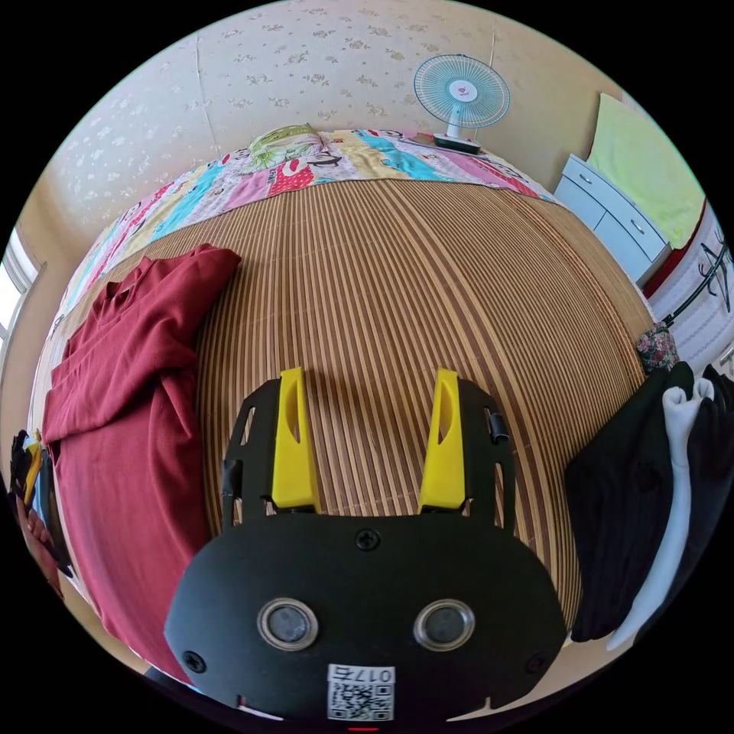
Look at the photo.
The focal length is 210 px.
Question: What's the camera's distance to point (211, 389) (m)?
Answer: ~0.171 metres

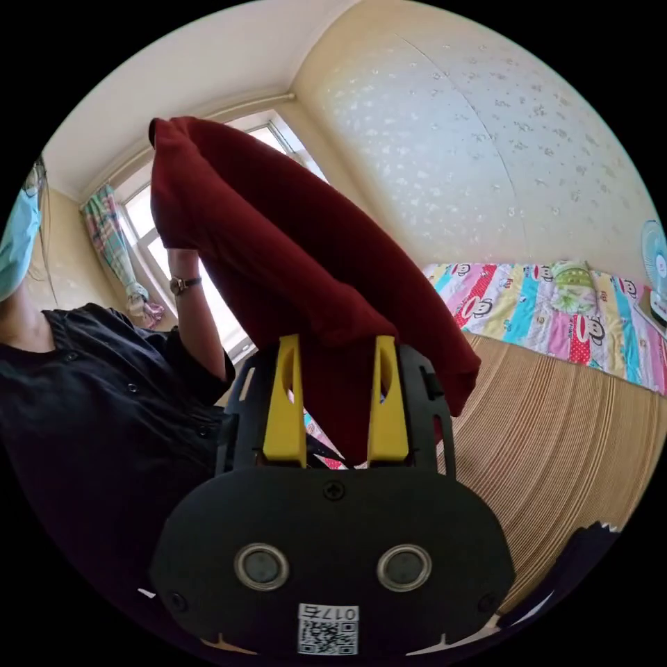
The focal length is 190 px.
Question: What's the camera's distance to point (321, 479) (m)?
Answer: ~0.047 metres

